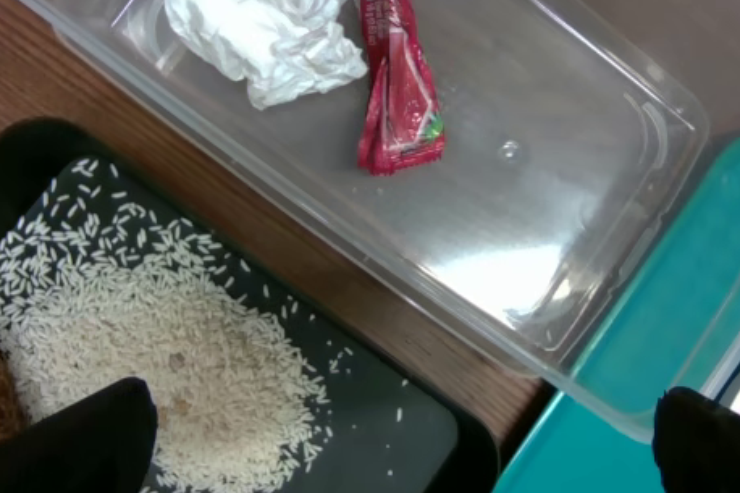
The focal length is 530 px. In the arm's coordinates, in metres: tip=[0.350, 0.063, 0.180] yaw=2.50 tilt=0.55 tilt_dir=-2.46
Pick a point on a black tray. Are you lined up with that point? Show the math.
Black tray: pixel (34, 151)
Spot straight below the gripper: (353, 311)
Error right in the picture: about -0.148 m
Error up in the picture: about 0.075 m
Picture right, in the arm's axes = (cos(yaw), sin(yaw)) = (cos(2.50), sin(2.50)) = (-0.801, 0.598)
Picture up, in the arm's axes = (-sin(yaw), cos(yaw)) = (-0.598, -0.801)
Move = error right * picture right + error up * picture up = -0.148 * (-0.801, 0.598) + 0.075 * (-0.598, -0.801) = (0.074, -0.149) m
Target = tip + move = (0.350, 0.063) + (0.074, -0.149) = (0.424, -0.086) m
Length of the move = sqrt(0.074^2 + (-0.149)^2) = 0.166 m
Lined up (within 0.02 m)? 0.166 >= 0.02, so no
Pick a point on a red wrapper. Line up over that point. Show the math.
Red wrapper: pixel (403, 133)
Spot straight below the gripper: (353, 311)
Error right in the picture: about 0.021 m
Error up in the picture: about 0.089 m
Picture right, in the arm's axes = (cos(yaw), sin(yaw)) = (cos(2.50), sin(2.50)) = (-0.801, 0.598)
Picture up, in the arm's axes = (-sin(yaw), cos(yaw)) = (-0.598, -0.801)
Move = error right * picture right + error up * picture up = 0.021 * (-0.801, 0.598) + 0.089 * (-0.598, -0.801) = (-0.070, -0.059) m
Target = tip + move = (0.350, 0.063) + (-0.070, -0.059) = (0.280, 0.004) m
Length of the move = sqrt((-0.070)^2 + (-0.059)^2) = 0.092 m
Lined up to begin with (within 0.02 m)? 0.092 >= 0.02, so no
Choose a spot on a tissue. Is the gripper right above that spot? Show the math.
Tissue: pixel (252, 16)
Spot straight below the gripper: (353, 311)
Error right in the picture: about -0.048 m
Error up in the picture: about 0.129 m
Picture right, in the arm's axes = (cos(yaw), sin(yaw)) = (cos(2.50), sin(2.50)) = (-0.801, 0.598)
Picture up, in the arm's axes = (-sin(yaw), cos(yaw)) = (-0.598, -0.801)
Move = error right * picture right + error up * picture up = -0.048 * (-0.801, 0.598) + 0.129 * (-0.598, -0.801) = (-0.039, -0.132) m
Target = tip + move = (0.350, 0.063) + (-0.039, -0.132) = (0.311, -0.069) m
Length of the move = sqrt((-0.039)^2 + (-0.132)^2) = 0.138 m
Lined up (within 0.02 m)? 0.138 >= 0.02, so no
